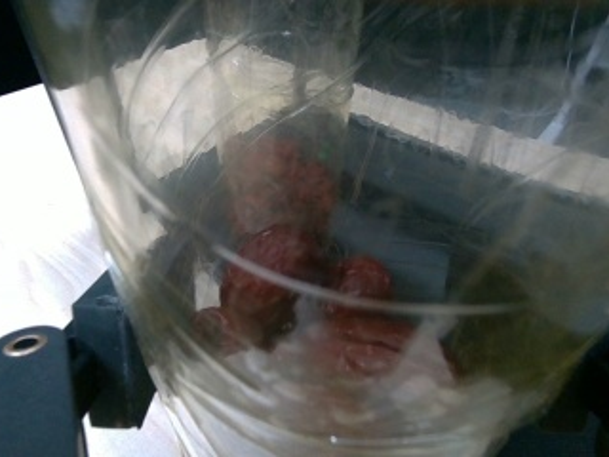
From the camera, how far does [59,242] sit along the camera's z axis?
0.240 meters

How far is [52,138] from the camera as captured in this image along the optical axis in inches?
12.87

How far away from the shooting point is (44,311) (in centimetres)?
20.3

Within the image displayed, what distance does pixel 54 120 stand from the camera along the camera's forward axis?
34.8 centimetres

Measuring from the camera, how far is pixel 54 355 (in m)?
0.059

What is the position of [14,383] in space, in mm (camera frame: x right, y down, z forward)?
(-39, 21, 53)

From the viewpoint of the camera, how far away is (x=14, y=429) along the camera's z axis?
46mm

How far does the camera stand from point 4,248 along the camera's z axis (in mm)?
234

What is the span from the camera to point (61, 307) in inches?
8.07

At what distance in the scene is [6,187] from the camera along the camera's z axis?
278 millimetres

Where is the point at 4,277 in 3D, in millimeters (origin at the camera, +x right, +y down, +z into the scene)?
(-165, 27, 218)
